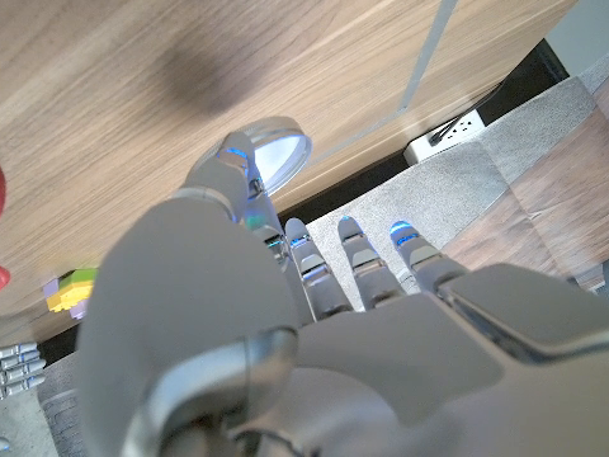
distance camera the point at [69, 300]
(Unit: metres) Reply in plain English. It's 0.400 meters away.
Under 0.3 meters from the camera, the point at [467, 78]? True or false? False
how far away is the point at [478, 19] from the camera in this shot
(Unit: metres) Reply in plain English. The point at [478, 19] sits about 0.328 meters away.
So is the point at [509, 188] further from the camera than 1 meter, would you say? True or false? False
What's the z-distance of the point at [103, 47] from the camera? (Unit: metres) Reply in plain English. 0.145 meters from the camera.
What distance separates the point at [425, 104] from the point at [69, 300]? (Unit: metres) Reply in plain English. That's roughly 0.644 meters.
